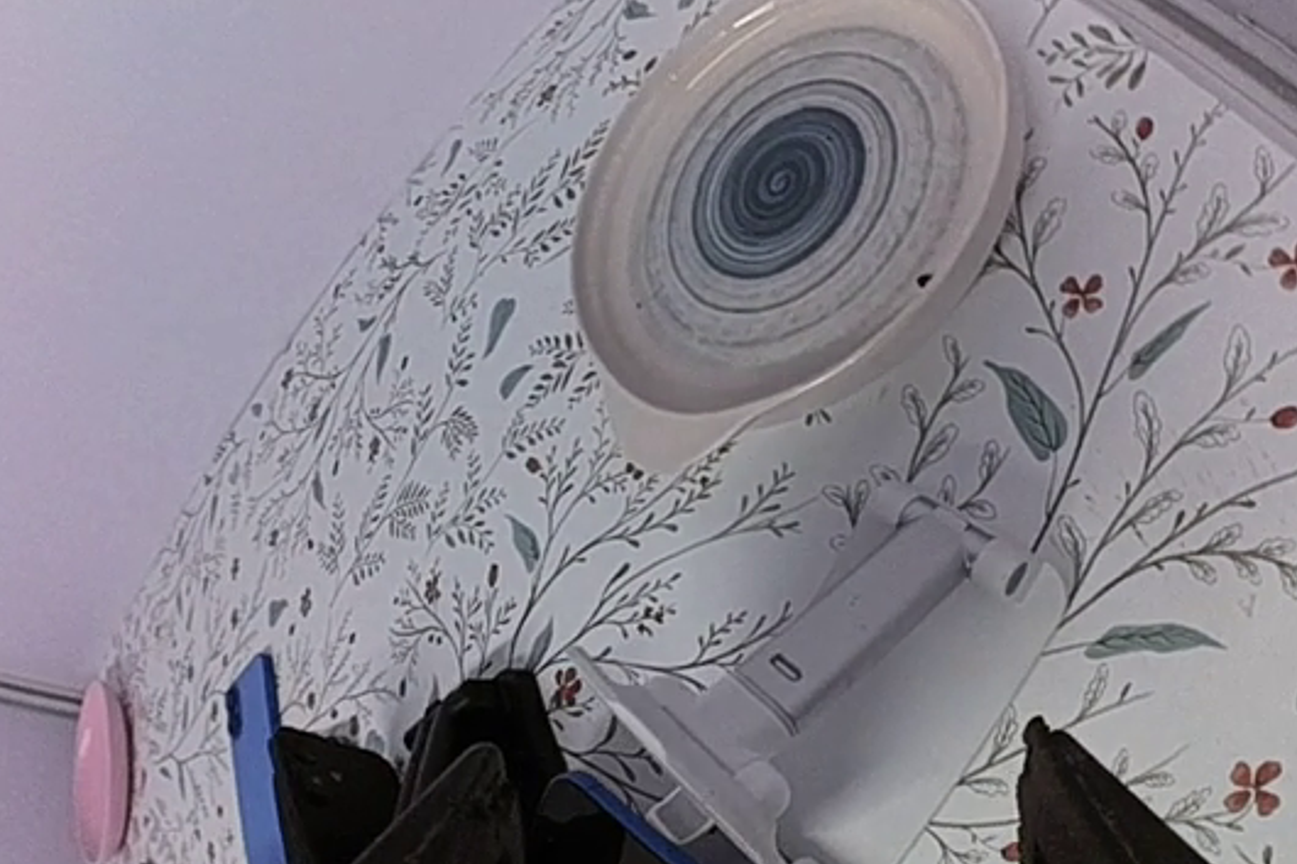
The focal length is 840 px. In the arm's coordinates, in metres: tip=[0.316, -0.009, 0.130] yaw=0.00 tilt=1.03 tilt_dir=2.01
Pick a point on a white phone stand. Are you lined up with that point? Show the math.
White phone stand: pixel (833, 813)
Where the gripper would land if it went straight down: (1060, 737)
Error right in the image ~ -0.068 m
Error up in the image ~ -0.018 m
Image right, in the arm's axes = (cos(yaw), sin(yaw)) = (cos(0.00), sin(0.00)) = (1.000, 0.000)
Image up, in the arm's axes = (-sin(yaw), cos(yaw)) = (0.000, 1.000)
Move = error right * image right + error up * image up = -0.068 * (1.000, 0.000) + (-0.018) * (0.000, 1.000) = (-0.068, -0.018) m
New position = tip + move = (0.316, -0.009) + (-0.068, -0.018) = (0.248, -0.027) m
Length of the move = sqrt((-0.068)**2 + (-0.018)**2) = 0.070 m
Lined up (within 0.02 m)? 0.070 >= 0.02, so no
